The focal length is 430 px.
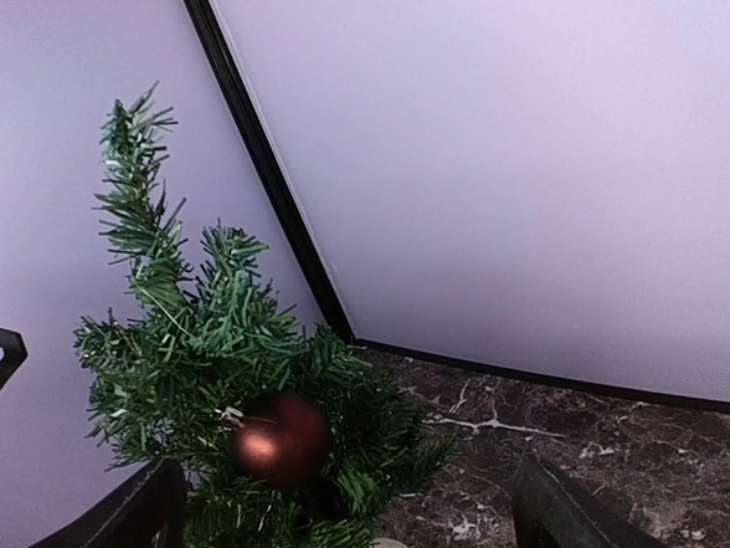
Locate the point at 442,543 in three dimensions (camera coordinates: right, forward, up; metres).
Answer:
(0.089, 0.407, -0.301)

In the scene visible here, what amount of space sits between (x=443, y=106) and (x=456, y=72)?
46 mm

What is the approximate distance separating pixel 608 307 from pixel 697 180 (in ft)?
0.648

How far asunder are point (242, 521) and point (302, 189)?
613 mm

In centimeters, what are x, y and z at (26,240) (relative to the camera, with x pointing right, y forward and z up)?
(-46.0, 45.0, 4.5)

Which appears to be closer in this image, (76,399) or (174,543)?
(174,543)

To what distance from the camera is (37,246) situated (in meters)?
0.463

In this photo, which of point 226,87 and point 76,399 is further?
point 226,87

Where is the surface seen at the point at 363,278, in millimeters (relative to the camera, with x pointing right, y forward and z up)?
(-3, 755, -9)

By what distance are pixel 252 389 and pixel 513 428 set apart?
430mm

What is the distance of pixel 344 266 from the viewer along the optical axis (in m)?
0.769

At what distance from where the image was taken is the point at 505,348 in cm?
62.5

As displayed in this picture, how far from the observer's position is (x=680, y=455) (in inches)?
14.55

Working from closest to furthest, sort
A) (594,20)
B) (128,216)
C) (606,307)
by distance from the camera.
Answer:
(128,216)
(594,20)
(606,307)

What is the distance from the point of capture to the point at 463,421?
55.8 cm

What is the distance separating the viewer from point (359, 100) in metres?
0.542

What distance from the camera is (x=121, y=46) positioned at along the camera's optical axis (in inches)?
20.38

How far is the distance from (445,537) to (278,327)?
1.248ft

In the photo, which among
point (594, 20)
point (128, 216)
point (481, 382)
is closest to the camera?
point (128, 216)

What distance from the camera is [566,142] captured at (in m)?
0.404

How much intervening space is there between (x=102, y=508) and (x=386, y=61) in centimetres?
52.6

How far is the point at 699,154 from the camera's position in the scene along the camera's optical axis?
0.315 m

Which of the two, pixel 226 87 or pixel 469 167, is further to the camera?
pixel 226 87
